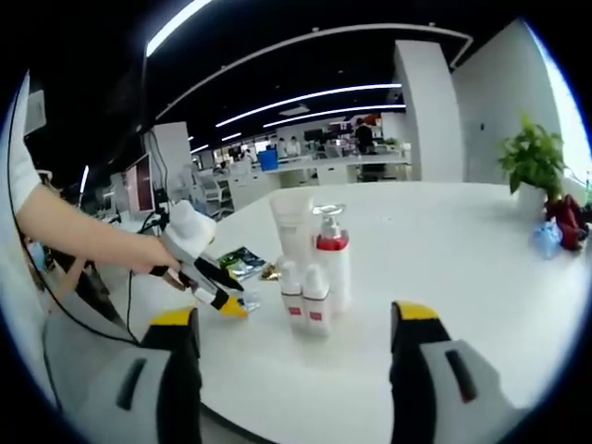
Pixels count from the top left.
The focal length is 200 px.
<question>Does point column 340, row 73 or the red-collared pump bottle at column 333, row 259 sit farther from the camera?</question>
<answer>point column 340, row 73</answer>
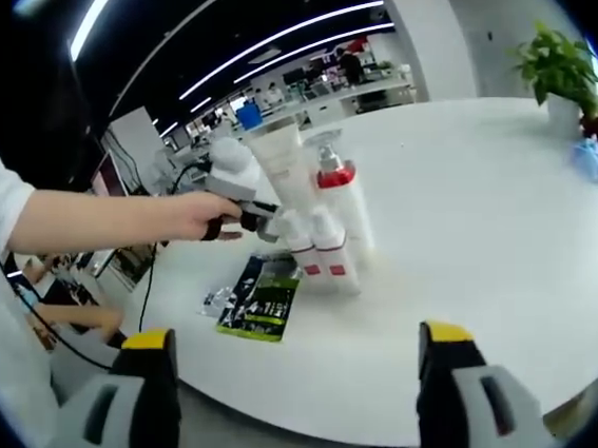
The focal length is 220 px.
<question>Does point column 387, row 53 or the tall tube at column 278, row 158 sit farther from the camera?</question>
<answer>point column 387, row 53</answer>
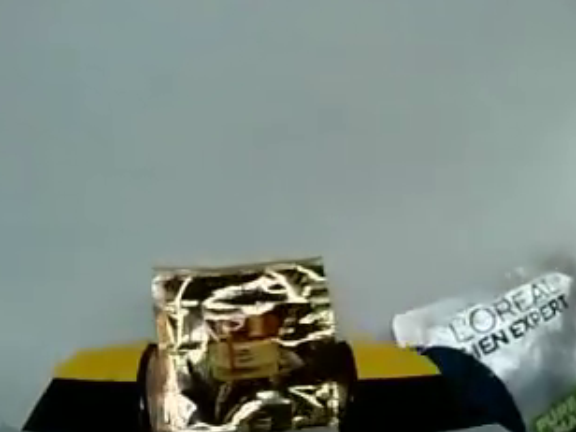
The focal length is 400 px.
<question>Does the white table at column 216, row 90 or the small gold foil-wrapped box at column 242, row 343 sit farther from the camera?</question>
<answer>the white table</answer>
